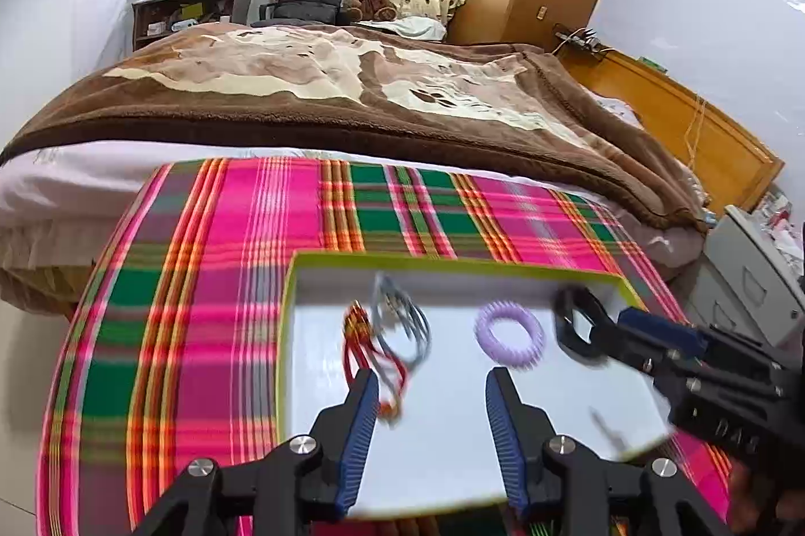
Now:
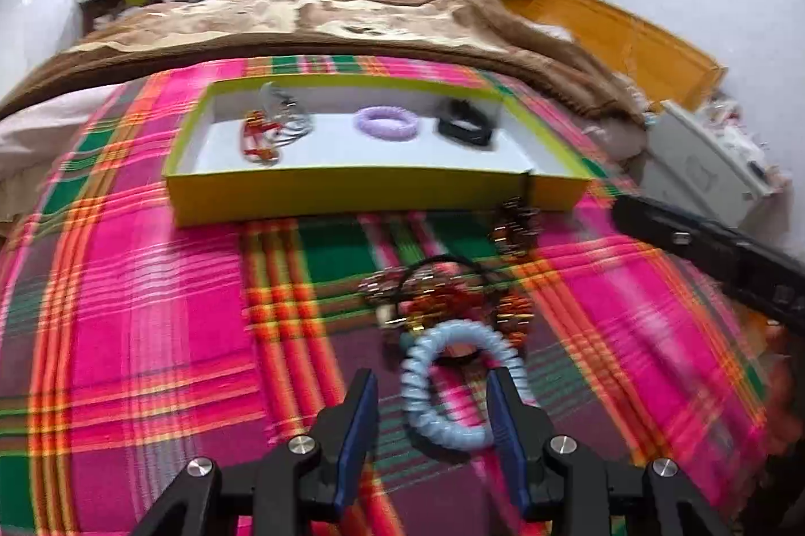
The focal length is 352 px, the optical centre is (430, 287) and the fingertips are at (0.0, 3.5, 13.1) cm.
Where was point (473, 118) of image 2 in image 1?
[589, 308]
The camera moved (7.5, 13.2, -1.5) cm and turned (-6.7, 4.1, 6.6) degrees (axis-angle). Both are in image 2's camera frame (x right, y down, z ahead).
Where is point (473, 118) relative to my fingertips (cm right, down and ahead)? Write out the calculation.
Match in image 1: (589, 308)
Lens distortion: too large to triangulate
Depth by eye ≈ 31.0 cm
Right of the camera ≈ 4.2 cm
Down from the camera ≈ -16.3 cm
From the fingertips = (right, down, depth) - fingertips = (4.2, -16.3, 31.0) - (0.0, 3.5, 13.1) = (4.2, -19.8, 17.9) cm
Between the fingers? no
